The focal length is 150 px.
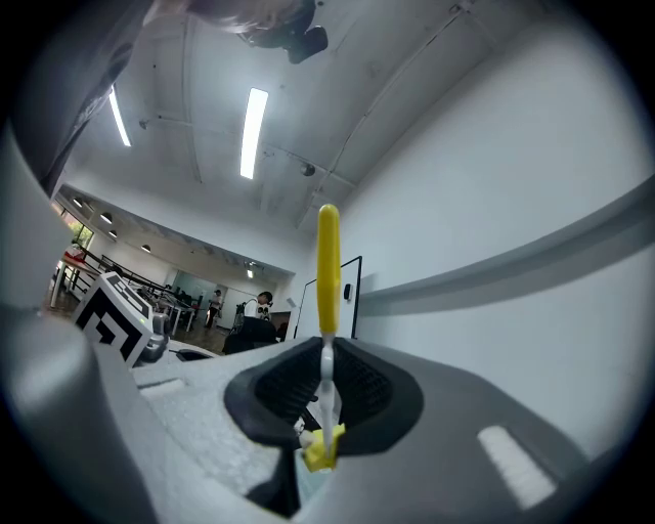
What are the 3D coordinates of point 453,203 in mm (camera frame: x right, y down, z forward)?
(756, -354, 741)

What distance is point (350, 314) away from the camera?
1.064 metres

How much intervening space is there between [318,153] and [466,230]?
2.185 meters

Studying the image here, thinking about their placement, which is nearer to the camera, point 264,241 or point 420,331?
point 420,331

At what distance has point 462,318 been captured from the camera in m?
0.654

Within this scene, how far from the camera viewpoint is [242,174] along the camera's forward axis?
1.932 meters

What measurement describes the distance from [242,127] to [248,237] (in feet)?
6.783

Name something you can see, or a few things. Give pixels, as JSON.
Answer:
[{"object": "brush", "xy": [328, 268]}]

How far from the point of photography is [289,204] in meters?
3.062

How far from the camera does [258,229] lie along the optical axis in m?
3.191

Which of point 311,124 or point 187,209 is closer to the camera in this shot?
point 311,124

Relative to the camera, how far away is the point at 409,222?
3.448ft

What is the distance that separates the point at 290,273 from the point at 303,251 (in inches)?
23.79

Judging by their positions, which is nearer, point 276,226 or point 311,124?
point 311,124

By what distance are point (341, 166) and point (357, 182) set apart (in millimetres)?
367

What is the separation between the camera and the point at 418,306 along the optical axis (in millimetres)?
943

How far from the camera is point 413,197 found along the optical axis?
1.077 m

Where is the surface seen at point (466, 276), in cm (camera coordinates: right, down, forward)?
(77.7, 8.2, 69.4)
